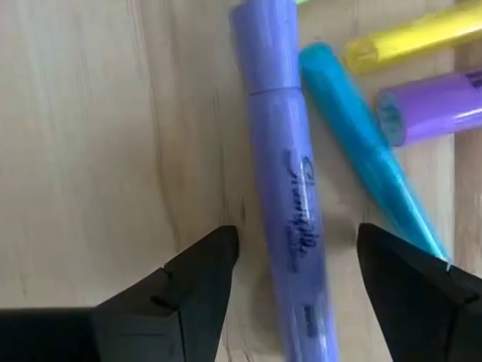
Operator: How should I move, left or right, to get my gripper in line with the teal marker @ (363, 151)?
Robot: Right, no doubt.
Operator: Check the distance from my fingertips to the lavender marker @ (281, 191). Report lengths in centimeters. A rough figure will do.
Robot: My estimate: 3 cm.
